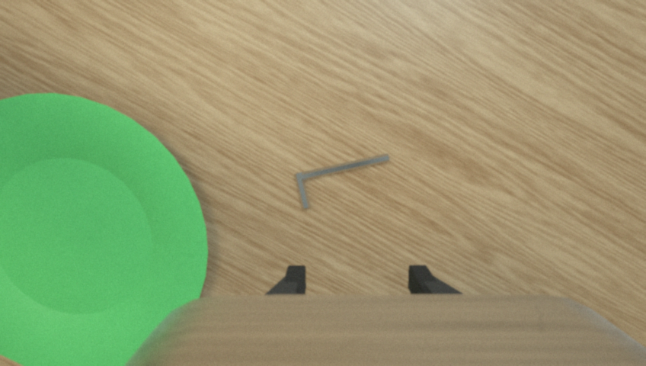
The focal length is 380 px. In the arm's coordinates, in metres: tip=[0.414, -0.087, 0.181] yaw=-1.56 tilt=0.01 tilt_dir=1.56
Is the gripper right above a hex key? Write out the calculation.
Hex key: at (333, 170)
Where the gripper would land: (342, 189)
Offset right in the picture ≈ -0.008 m
Offset up in the picture ≈ 0.016 m
Picture right, in the arm's axes = (cos(yaw), sin(yaw)) = (cos(-1.56), sin(-1.56)) = (0.011, -1.000)
Picture up, in the arm's axes = (-sin(yaw), cos(yaw)) = (1.000, 0.011)
Move = offset right × picture right + offset up × picture up = -0.008 × (0.011, -1.000) + 0.016 × (1.000, 0.011) = (0.016, 0.008) m
New position = tip + move = (0.414, -0.087) + (0.016, 0.008) = (0.430, -0.079) m
Distance to move = √(0.016² + 0.008²) = 0.018 m
Lined up (within 0.02 m)? 0.018 < 0.02, so yes
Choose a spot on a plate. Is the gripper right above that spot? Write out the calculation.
Plate: at (90, 232)
Where the gripper would land: (342, 189)
Offset right in the picture ≈ -0.202 m
Offset up in the picture ≈ -0.033 m
Picture right, in the arm's axes = (cos(yaw), sin(yaw)) = (cos(-1.56), sin(-1.56)) = (0.011, -1.000)
Picture up, in the arm's axes = (-sin(yaw), cos(yaw)) = (1.000, 0.011)
Move = offset right × picture right + offset up × picture up = -0.202 × (0.011, -1.000) + (-0.033) × (1.000, 0.011) = (-0.035, 0.202) m
New position = tip + move = (0.414, -0.087) + (-0.035, 0.202) = (0.379, 0.115) m
Distance to move = √((-0.035)² + 0.202²) = 0.205 m
Lined up (within 0.02 m)? 0.205 ≥ 0.02, so no
